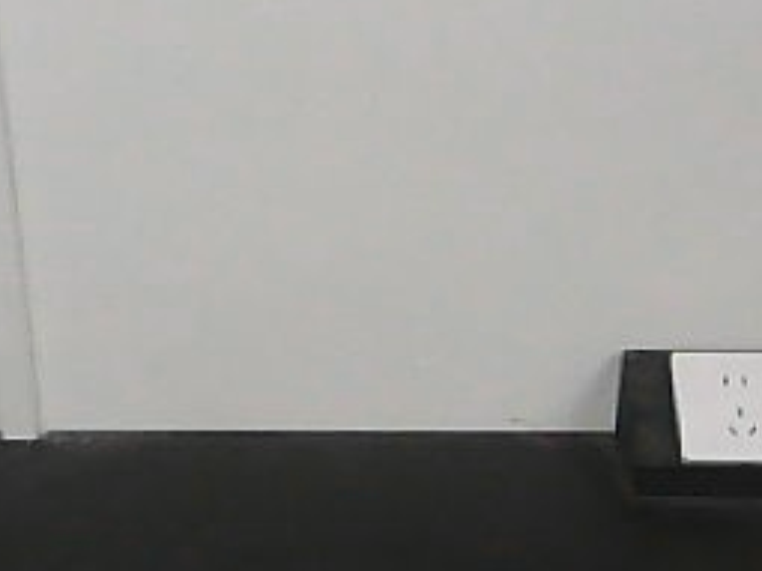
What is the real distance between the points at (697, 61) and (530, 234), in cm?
16.0
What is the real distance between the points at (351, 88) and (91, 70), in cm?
17.1
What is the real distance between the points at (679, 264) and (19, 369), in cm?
47.0
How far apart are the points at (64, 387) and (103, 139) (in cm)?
19.2
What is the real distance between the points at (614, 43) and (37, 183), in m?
0.397
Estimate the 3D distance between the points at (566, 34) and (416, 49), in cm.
9.7
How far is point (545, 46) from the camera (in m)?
0.957
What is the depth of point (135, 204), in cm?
100.8
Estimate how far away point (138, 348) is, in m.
1.050
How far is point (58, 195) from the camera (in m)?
1.003
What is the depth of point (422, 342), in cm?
105.0
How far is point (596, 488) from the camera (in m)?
1.008
